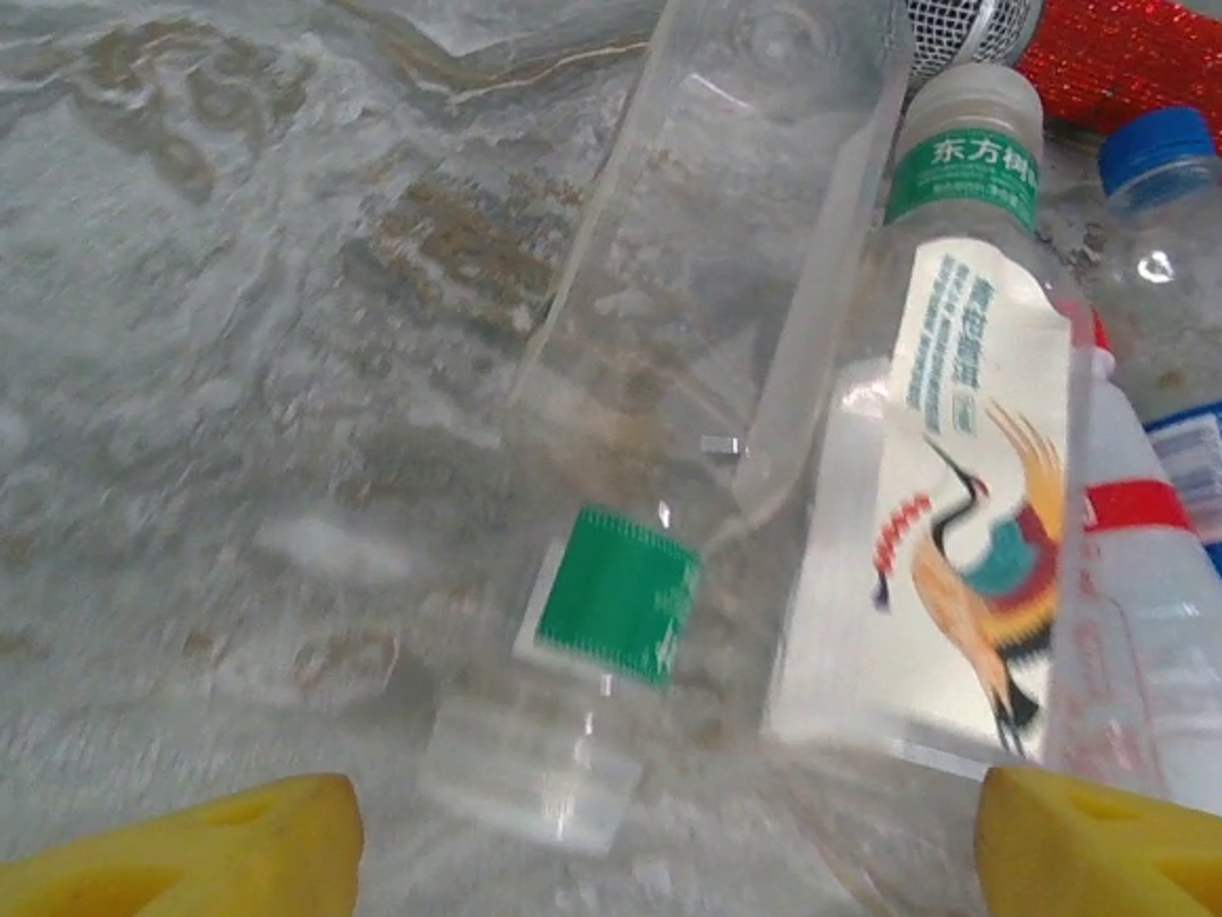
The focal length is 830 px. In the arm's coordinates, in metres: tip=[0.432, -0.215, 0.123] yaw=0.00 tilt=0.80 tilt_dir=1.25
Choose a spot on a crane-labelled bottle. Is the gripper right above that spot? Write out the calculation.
Crane-labelled bottle: pixel (959, 485)
Going straight down, the gripper lands at: (526, 790)
Offset right in the picture ≈ 0.078 m
Offset up in the picture ≈ 0.061 m
Picture right, in the arm's axes = (cos(yaw), sin(yaw)) = (cos(0.00), sin(0.00)) = (1.000, 0.000)
Picture up, in the arm's axes = (-sin(yaw), cos(yaw)) = (0.000, 1.000)
Move = offset right × picture right + offset up × picture up = 0.078 × (1.000, 0.000) + 0.061 × (0.000, 1.000) = (0.078, 0.061) m
Target = tip + move = (0.432, -0.215) + (0.078, 0.061) = (0.510, -0.154) m
Distance to move = √(0.078² + 0.061²) = 0.099 m
Lined up (within 0.02 m)? 0.099 ≥ 0.02, so no
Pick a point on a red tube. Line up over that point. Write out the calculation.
Red tube: pixel (1191, 64)
Going straight down, the gripper lands at: (526, 790)
Offset right in the picture ≈ 0.195 m
Offset up in the picture ≈ 0.219 m
Picture right, in the arm's axes = (cos(yaw), sin(yaw)) = (cos(0.00), sin(0.00)) = (1.000, 0.000)
Picture up, in the arm's axes = (-sin(yaw), cos(yaw)) = (0.000, 1.000)
Move = offset right × picture right + offset up × picture up = 0.195 × (1.000, 0.000) + 0.219 × (0.000, 1.000) = (0.195, 0.219) m
Target = tip + move = (0.432, -0.215) + (0.195, 0.219) = (0.627, 0.004) m
Distance to move = √(0.195² + 0.219²) = 0.293 m
Lined up to begin with (within 0.02 m)? 0.293 ≥ 0.02, so no
